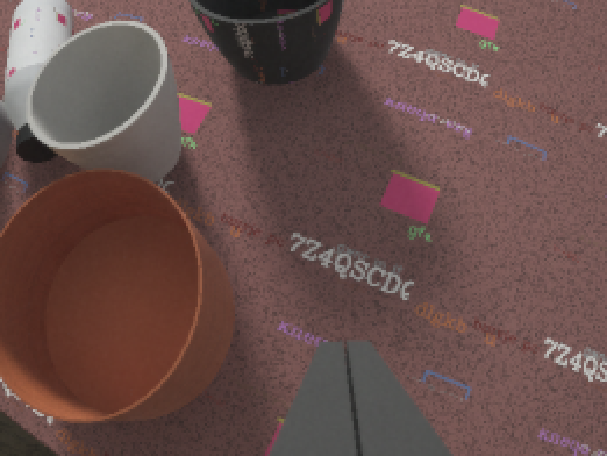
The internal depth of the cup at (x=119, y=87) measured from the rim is 75 millimetres.
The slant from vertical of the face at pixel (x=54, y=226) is 0 deg.
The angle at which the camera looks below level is 69 deg.
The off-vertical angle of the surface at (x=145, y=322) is 90 deg.
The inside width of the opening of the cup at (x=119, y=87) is 79 millimetres.
